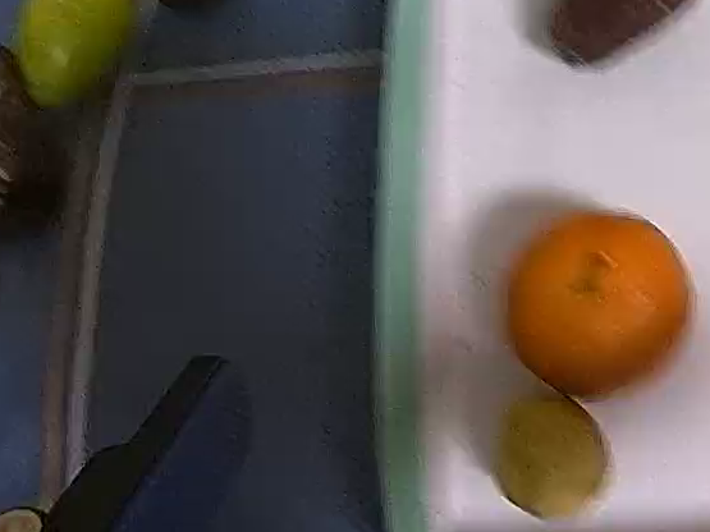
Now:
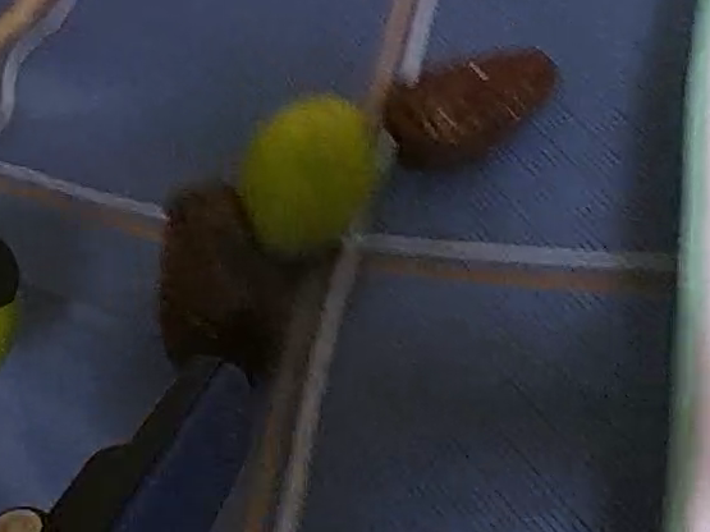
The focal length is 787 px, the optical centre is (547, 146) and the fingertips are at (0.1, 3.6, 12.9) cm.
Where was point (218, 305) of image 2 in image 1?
[12, 168]
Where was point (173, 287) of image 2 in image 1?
out of view
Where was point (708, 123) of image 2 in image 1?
out of view
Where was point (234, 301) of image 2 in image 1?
[27, 161]
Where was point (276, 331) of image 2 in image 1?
[64, 179]
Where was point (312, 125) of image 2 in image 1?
out of view
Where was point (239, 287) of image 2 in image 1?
[29, 147]
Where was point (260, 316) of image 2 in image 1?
[51, 170]
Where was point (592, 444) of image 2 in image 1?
[337, 238]
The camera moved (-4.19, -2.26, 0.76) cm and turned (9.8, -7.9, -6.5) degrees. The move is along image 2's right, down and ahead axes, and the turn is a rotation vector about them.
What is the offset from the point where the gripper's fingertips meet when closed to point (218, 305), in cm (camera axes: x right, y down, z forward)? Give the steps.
In image 1: (12, 168)
Lens distortion: too large to triangulate
Estimated depth ≈ 19.0 cm
Right of the camera ≈ -8.6 cm
Down from the camera ≈ 4.1 cm
From the fingertips = (right, down, depth) − fingertips = (-8.6, 4.1, 19.0) − (0.1, 3.6, 12.9) = (-8.7, 0.5, 6.1) cm
Between the fingers? no
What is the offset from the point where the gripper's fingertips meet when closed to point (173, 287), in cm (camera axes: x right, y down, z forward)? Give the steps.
In image 1: out of view, so can't triangulate
Estimated depth ≈ 19.5 cm
Right of the camera ≈ -10.2 cm
Down from the camera ≈ 3.8 cm
From the fingertips = (right, down, depth) − fingertips = (-10.2, 3.8, 19.5) − (0.1, 3.6, 12.9) = (-10.3, 0.2, 6.6) cm
Between the fingers? no
